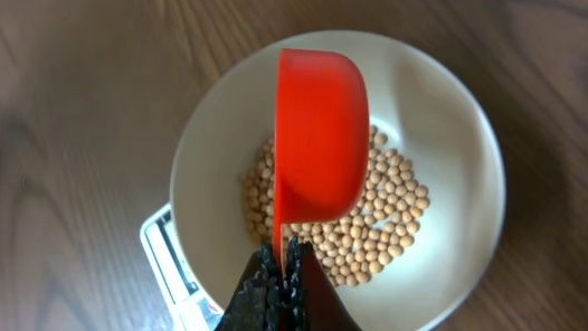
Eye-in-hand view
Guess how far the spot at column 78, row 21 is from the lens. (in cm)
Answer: 40.6 centimetres
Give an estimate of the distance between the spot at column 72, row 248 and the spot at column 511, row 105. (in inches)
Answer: 15.2 inches
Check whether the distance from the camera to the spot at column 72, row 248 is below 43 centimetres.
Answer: yes
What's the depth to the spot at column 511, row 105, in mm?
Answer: 275 millimetres
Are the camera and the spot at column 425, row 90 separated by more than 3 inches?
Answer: yes
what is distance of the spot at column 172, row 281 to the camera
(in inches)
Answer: 10.9 inches
